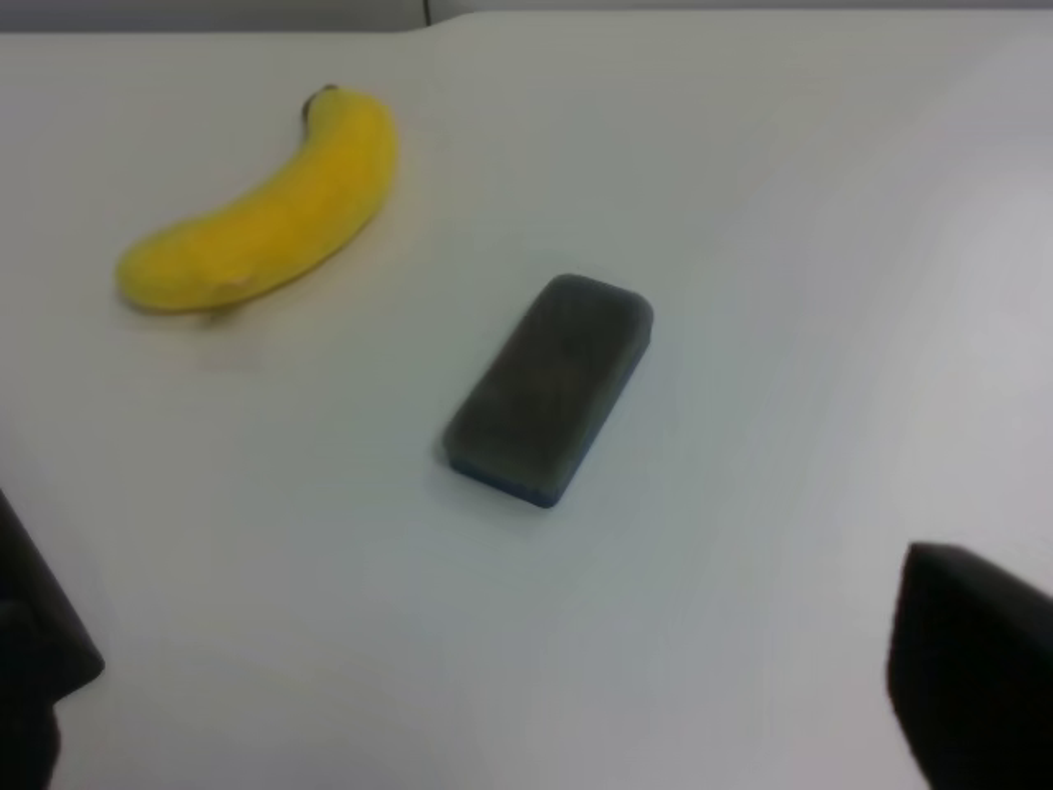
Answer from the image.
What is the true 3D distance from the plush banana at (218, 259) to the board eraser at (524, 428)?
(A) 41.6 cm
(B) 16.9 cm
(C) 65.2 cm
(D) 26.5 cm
B
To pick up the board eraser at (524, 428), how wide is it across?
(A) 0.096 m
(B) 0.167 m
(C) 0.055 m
C
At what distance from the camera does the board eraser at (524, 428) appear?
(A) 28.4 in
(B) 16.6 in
B
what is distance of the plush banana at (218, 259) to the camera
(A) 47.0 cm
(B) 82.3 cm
A
